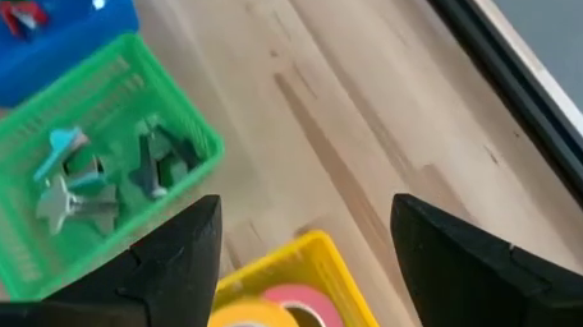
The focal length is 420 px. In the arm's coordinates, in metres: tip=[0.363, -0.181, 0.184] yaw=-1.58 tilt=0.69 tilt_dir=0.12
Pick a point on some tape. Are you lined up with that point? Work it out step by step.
Tape: at (249, 313)
Going straight down, the gripper lands at: (316, 249)
Gap right in the image: about -0.035 m
Gap up in the image: about -0.033 m
Image right, in the arm's axes = (cos(yaw), sin(yaw)) = (cos(-1.58), sin(-1.58)) = (-0.009, -1.000)
Image up, in the arm's axes = (-sin(yaw), cos(yaw)) = (1.000, -0.009)
Move = gap right * image right + gap up * image up = -0.035 * (-0.009, -1.000) + (-0.033) * (1.000, -0.009) = (-0.033, 0.035) m
New position = tip + move = (0.363, -0.181) + (-0.033, 0.035) = (0.330, -0.146) m
Length of the move = sqrt((-0.033)^2 + 0.035^2) = 0.048 m
Lined up (within 0.02 m)? 0.048 >= 0.02, so no
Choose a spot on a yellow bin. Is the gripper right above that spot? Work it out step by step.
Yellow bin: at (307, 262)
Going straight down, the gripper lands at: (316, 249)
Gap right in the image: about -0.006 m
Gap up in the image: about -0.006 m
Image right, in the arm's axes = (cos(yaw), sin(yaw)) = (cos(-1.58), sin(-1.58)) = (-0.009, -1.000)
Image up, in the arm's axes = (-sin(yaw), cos(yaw)) = (1.000, -0.009)
Move = gap right * image right + gap up * image up = -0.006 * (-0.009, -1.000) + (-0.006) * (1.000, -0.009) = (-0.006, 0.006) m
New position = tip + move = (0.363, -0.181) + (-0.006, 0.006) = (0.357, -0.175) m
Length of the move = sqrt((-0.006)^2 + 0.006^2) = 0.008 m
Lined up (within 0.02 m)? 0.008 < 0.02, so yes
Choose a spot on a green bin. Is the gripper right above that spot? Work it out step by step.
Green bin: at (119, 90)
Going straight down, the gripper lands at: (316, 249)
Gap right in the image: about -0.144 m
Gap up in the image: about 0.118 m
Image right, in the arm's axes = (cos(yaw), sin(yaw)) = (cos(-1.58), sin(-1.58)) = (-0.009, -1.000)
Image up, in the arm's axes = (-sin(yaw), cos(yaw)) = (1.000, -0.009)
Move = gap right * image right + gap up * image up = -0.144 * (-0.009, -1.000) + 0.118 * (1.000, -0.009) = (0.119, 0.143) m
New position = tip + move = (0.363, -0.181) + (0.119, 0.143) = (0.482, -0.038) m
Length of the move = sqrt(0.119^2 + 0.143^2) = 0.186 m
Lined up (within 0.02 m)? 0.186 >= 0.02, so no
